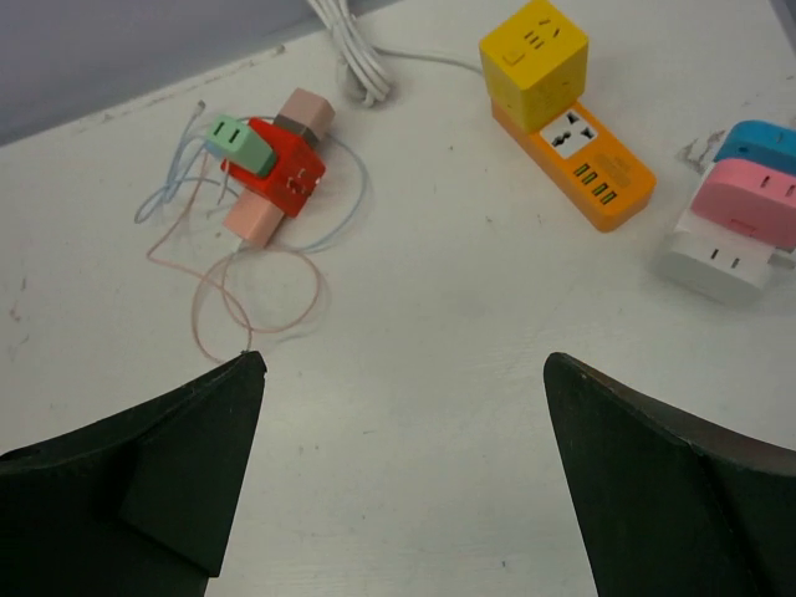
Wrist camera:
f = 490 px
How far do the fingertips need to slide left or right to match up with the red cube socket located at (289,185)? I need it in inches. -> Best guess: 4 in left.
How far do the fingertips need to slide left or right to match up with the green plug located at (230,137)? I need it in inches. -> Best guess: 5 in left.
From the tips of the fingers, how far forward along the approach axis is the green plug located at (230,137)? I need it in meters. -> About 0.27 m.
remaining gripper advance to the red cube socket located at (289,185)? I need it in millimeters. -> The red cube socket located at (289,185): 285 mm.
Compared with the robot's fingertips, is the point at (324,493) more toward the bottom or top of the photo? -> The point at (324,493) is nearer the bottom of the photo than the robot's fingertips.
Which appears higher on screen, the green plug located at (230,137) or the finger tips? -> In the camera image, the green plug located at (230,137) appears higher than the finger tips.
